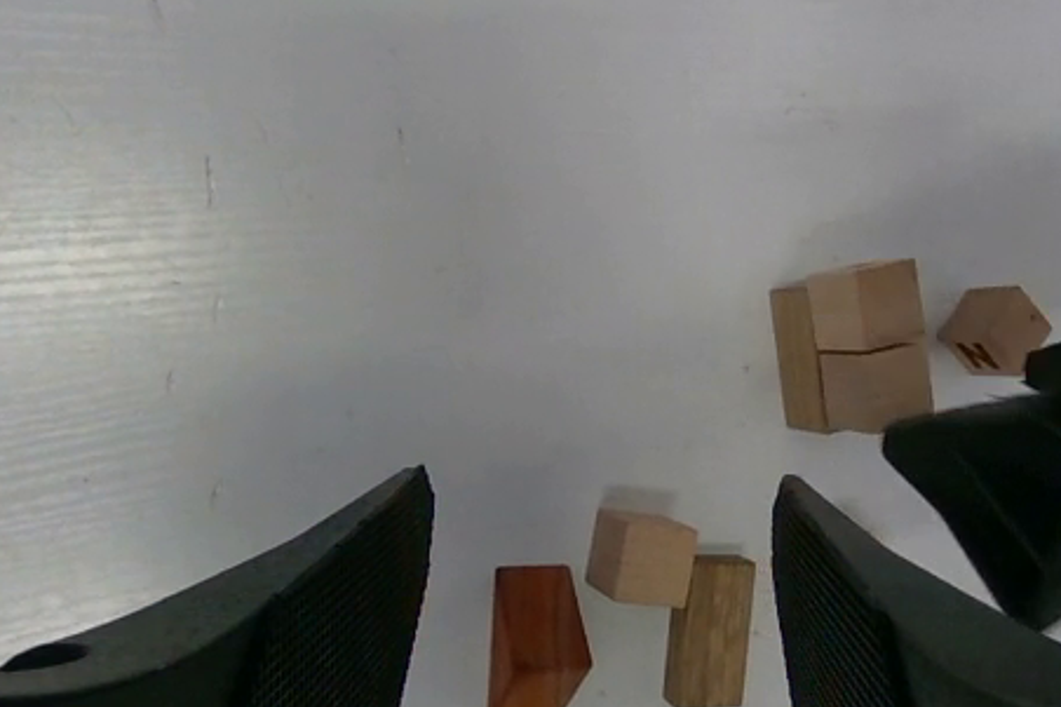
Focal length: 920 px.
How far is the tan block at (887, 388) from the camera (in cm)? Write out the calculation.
Real size ≈ 4.0 cm
Opposite edges: (823, 396), (931, 384)
Size in pixels = √((931 - 823)² + (396 - 384)²) = 109 px
Distance from the camera = focal length × real size / size in pixels = 920 × 4.0 / 109 = 33.8 cm
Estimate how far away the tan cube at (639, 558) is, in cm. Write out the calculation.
Real size ≈ 3.8 cm
Opposite edges: (592, 550), (692, 568)
Size in pixels = √((692 - 592)² + (568 - 550)²) = 102 px
Distance from the camera = focal length × real size / size in pixels = 920 × 3.8 / 102 = 34.3 cm
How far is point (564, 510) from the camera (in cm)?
35.3
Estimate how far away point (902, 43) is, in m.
0.410
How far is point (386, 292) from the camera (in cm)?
32.3
